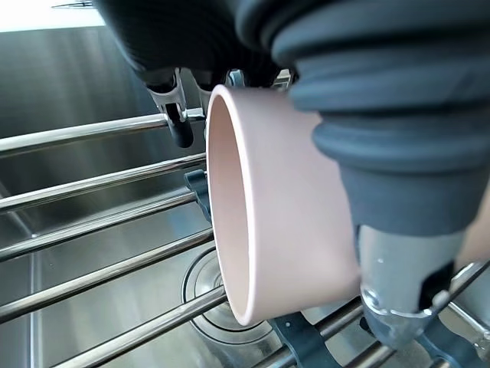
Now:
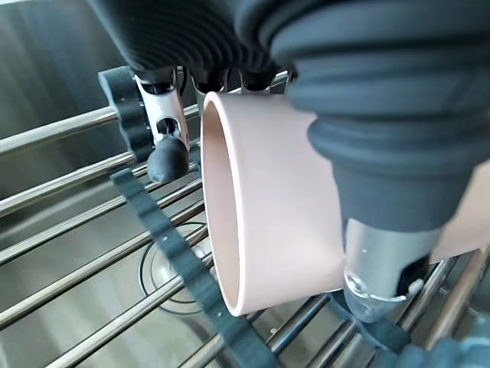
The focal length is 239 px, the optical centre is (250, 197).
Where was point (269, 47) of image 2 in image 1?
on the gripper
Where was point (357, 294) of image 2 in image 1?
on the gripper
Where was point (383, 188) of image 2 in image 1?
on the gripper
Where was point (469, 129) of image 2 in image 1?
on the gripper
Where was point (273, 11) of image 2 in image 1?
on the gripper
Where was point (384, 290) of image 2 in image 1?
on the gripper
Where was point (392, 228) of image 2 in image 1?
on the gripper
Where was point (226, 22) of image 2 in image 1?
on the gripper
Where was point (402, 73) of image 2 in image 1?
on the gripper
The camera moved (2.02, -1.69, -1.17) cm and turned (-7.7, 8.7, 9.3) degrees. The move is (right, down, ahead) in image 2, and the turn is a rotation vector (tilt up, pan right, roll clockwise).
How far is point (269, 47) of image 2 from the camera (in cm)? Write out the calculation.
In image 1: it moves with the camera, so can't triangulate
Depth ≈ 5.7 cm
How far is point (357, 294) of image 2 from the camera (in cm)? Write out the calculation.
In image 1: it moves with the camera, so can't triangulate
Depth ≈ 8.0 cm
